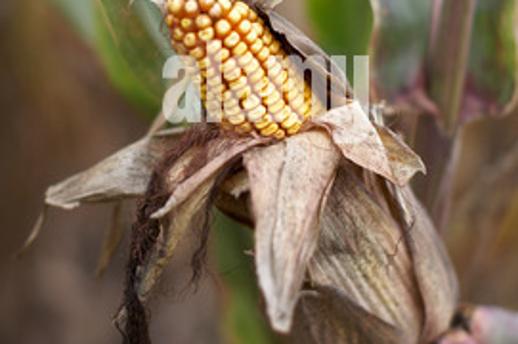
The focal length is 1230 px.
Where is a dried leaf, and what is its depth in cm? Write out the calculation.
Position in the image: (289, 215)
Opposite edges: (274, 327), (299, 134)
Size in pixels = √((299 - 274)² + (327 - 134)²) = 195 px
Physical size ≈ 7.5 cm
Depth = focal length · physical size / size in pixels = 1230 · 7.5 / 195 = 47.3 cm
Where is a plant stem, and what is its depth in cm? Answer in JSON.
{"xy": [446, 69], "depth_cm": 60.3}
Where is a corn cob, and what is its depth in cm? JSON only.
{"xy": [239, 65], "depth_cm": 47.3}
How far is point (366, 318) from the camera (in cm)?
53.0
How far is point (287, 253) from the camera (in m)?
0.47
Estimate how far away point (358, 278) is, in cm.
52.3
